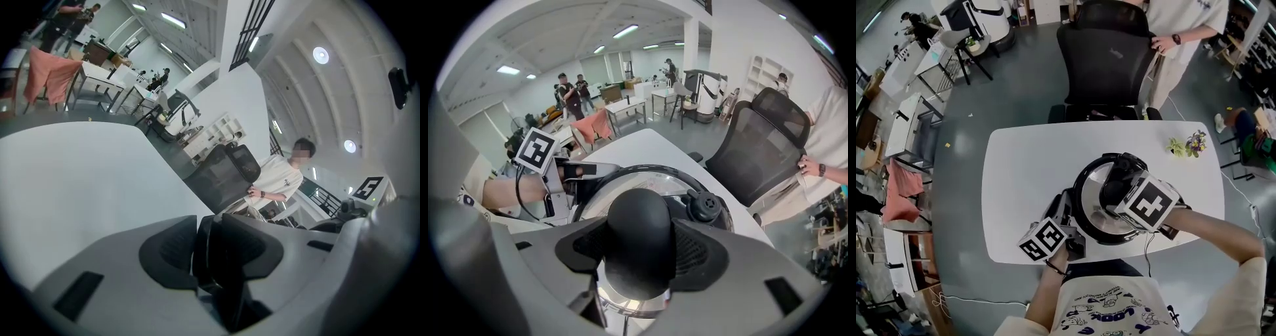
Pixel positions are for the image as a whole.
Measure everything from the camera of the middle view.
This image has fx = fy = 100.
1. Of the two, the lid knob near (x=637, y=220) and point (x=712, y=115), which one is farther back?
Point (x=712, y=115)
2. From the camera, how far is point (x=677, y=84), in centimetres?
Around 146.6 cm
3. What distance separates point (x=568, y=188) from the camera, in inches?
Around 6.6 in
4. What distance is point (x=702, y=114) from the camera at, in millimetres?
Around 1771 mm
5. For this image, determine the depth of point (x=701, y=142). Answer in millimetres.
Around 1628 mm
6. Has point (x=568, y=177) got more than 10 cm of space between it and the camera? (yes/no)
Yes
